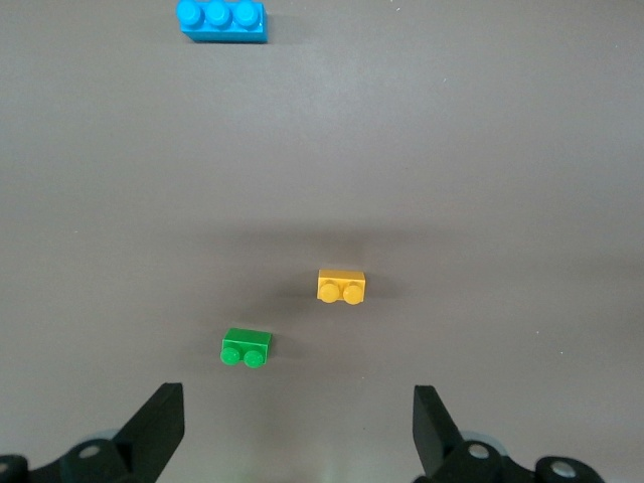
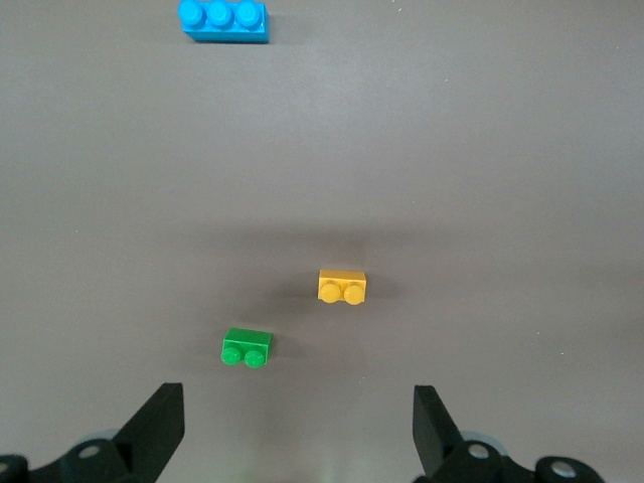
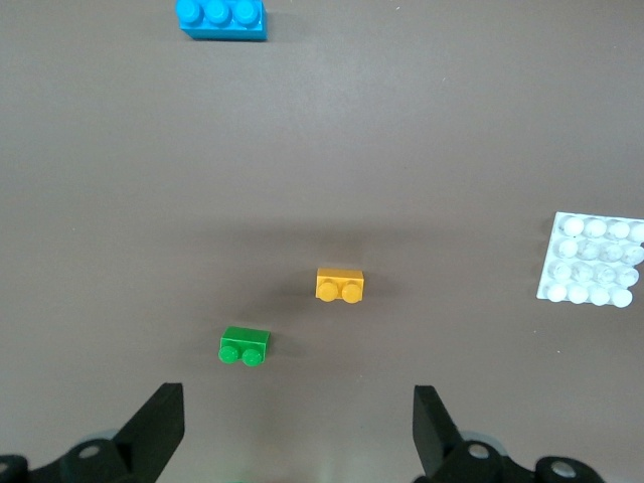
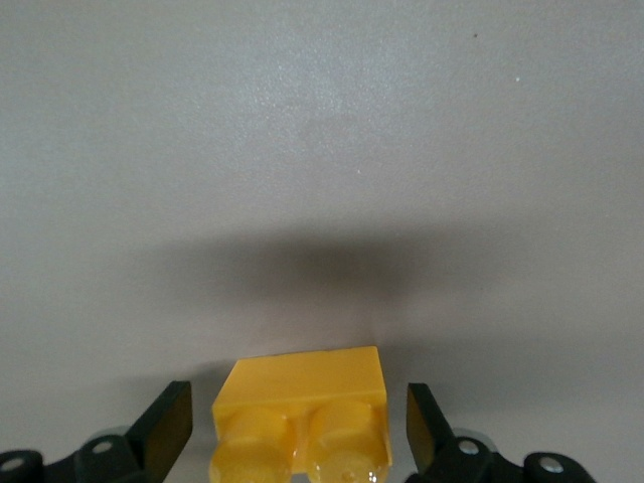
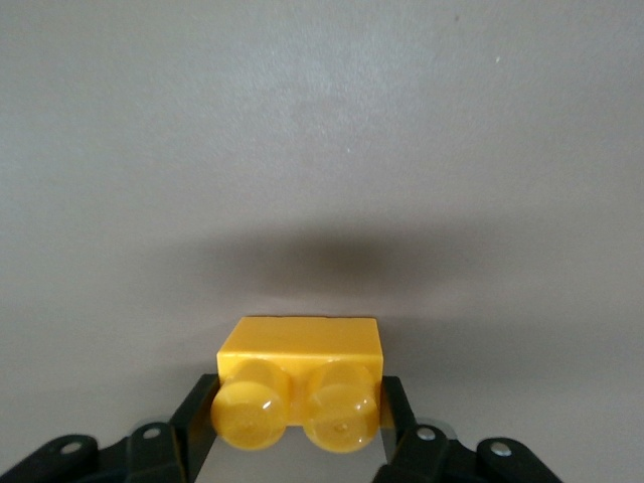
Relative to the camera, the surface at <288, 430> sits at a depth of 19.4cm.
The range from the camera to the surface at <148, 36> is 16.1cm.
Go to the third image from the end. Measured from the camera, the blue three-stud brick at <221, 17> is 42.8cm away.
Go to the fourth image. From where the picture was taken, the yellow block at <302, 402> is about 13.4cm away.
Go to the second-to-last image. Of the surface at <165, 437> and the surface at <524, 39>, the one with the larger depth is the surface at <524, 39>.
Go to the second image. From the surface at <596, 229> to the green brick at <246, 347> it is 51.1cm.
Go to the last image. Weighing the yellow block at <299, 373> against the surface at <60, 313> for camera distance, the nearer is the yellow block at <299, 373>.
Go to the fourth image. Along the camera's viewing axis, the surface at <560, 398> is 17.4cm out.
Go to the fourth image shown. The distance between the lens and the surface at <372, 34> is 14.9cm.
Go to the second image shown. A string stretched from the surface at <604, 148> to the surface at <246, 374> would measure 59.3cm.
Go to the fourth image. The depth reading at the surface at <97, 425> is 18.0cm.
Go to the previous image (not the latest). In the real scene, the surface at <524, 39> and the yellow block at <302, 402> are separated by 15.9cm, point to point.
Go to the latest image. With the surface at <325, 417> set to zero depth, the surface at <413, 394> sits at 5.8cm.
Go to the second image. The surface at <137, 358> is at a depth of 58.7cm.
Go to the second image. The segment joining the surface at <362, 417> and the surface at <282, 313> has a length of 21.4cm.
